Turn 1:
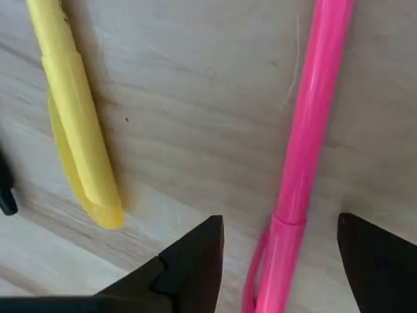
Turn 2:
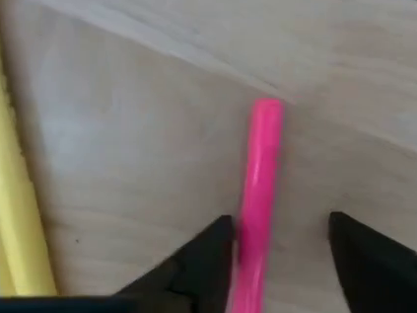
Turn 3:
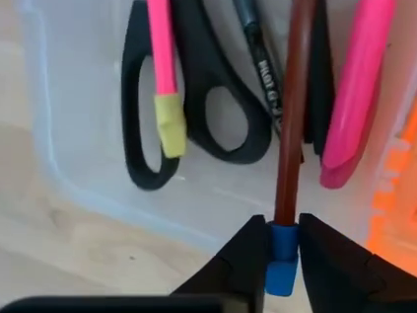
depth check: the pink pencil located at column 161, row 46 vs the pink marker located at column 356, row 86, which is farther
the pink pencil
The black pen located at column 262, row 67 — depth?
11.9 cm
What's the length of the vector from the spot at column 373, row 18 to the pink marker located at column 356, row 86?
2.2 cm
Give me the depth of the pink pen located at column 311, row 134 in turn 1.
9.3 cm
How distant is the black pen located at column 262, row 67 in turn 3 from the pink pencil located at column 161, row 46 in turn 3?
3.9 cm
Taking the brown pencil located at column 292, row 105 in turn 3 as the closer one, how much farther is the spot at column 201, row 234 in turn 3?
8.2 cm
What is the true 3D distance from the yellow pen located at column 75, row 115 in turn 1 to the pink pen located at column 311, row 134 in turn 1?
7.9 cm
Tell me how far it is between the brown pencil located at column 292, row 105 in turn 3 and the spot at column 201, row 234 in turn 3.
10.4 cm
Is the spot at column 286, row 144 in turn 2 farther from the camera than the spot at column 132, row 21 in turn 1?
no
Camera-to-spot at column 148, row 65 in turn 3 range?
14.9 cm
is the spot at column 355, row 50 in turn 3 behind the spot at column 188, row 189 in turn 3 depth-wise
no
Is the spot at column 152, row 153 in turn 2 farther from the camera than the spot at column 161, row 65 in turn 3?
no
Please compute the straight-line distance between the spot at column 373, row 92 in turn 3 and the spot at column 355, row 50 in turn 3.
1.7 cm
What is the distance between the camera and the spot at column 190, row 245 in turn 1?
8.2 cm
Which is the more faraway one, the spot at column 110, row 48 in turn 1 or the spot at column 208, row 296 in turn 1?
the spot at column 110, row 48 in turn 1
